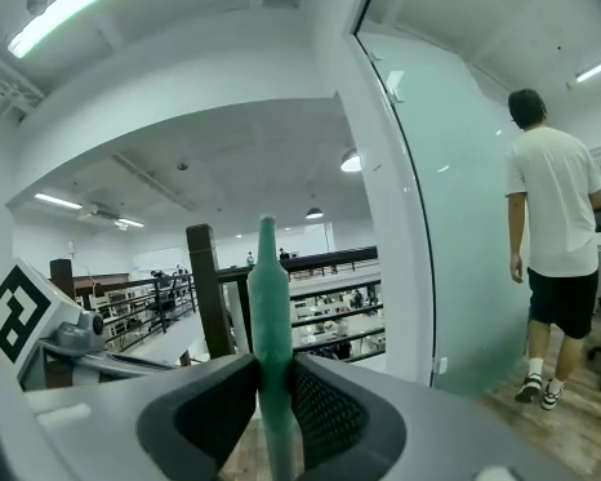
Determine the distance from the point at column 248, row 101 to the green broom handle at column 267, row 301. 5.5 feet
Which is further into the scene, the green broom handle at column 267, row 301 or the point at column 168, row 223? The point at column 168, row 223
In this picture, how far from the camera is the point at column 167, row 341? 7.5 feet
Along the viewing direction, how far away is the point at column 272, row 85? 4.4 feet
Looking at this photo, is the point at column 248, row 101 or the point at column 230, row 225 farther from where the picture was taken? The point at column 230, row 225
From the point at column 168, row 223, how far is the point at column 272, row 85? 19.1 feet
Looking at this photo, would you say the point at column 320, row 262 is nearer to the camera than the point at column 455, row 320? Nope
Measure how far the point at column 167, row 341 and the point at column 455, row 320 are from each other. 11.0 feet
